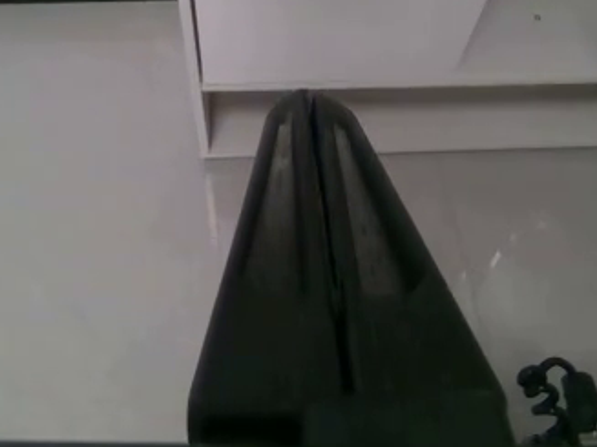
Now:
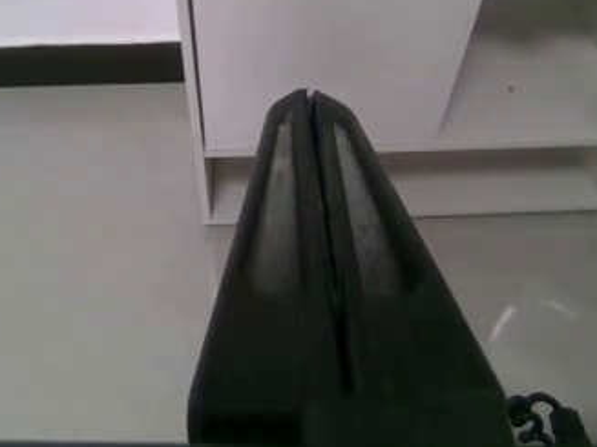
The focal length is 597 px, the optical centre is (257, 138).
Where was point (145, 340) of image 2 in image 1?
[141, 278]
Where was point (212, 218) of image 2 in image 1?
[211, 151]
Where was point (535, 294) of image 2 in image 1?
[545, 234]
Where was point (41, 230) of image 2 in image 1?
[30, 163]
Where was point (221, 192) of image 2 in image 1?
[220, 124]
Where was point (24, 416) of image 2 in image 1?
[20, 355]
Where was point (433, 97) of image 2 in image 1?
[454, 30]
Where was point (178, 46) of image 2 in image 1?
out of view
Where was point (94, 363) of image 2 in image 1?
[89, 302]
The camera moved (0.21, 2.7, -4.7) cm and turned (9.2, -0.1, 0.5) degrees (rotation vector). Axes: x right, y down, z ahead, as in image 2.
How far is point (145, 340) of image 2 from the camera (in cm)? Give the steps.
Match in image 1: (141, 278)
Lens distortion: small
Corrected for the turn = (141, 278) rotated by (-9.2, 0.1, -0.5) degrees = (138, 385)
Disparity in y = 385 - 340 = 45 px
Pixels from centre = 385 - 138 = 247 px
Depth = (focal length × move down - pixels from centre × move ahead) / disparity = (597 × 2.7 - 247 × (-4.7)) / 45 = (1611.9 - (-1160.9)) / 45 = 2772.8 / 45 = 61.6 cm
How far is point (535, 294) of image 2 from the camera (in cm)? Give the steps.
Match in image 1: (545, 234)
Lens distortion: small
Corrected for the turn = (545, 234) rotated by (-9.2, 0.1, -0.5) degrees = (559, 333)
Disparity in y = 333 - 294 = 39 px
Pixels from centre = 333 - 138 = 195 px
Depth = (focal length × move down - pixels from centre × move ahead) / disparity = (597 × 2.7 - 195 × (-4.7)) / 39 = (1611.9 - (-916.5)) / 39 = 2528.4 / 39 = 64.8 cm
